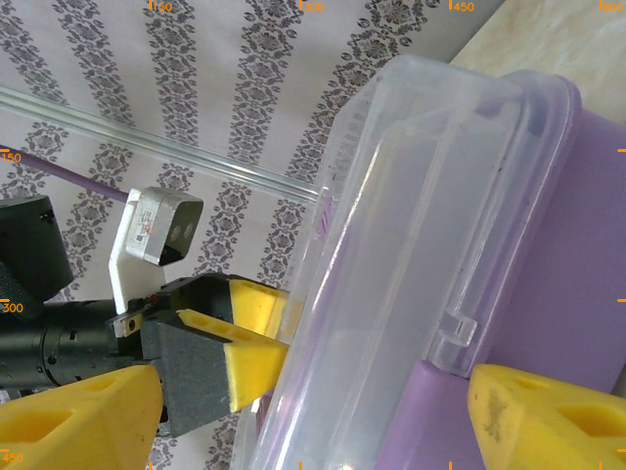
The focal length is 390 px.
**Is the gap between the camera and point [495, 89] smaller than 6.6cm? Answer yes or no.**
No.

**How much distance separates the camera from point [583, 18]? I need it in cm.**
23.9cm.

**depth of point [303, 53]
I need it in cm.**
51.2cm.

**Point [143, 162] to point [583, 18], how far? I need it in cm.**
80.6cm.

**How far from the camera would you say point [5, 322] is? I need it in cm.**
23.6cm.

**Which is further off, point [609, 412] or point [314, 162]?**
Point [314, 162].

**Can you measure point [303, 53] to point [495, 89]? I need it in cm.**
42.9cm.

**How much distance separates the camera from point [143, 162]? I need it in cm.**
83.7cm.

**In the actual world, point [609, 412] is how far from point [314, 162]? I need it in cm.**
74.0cm.

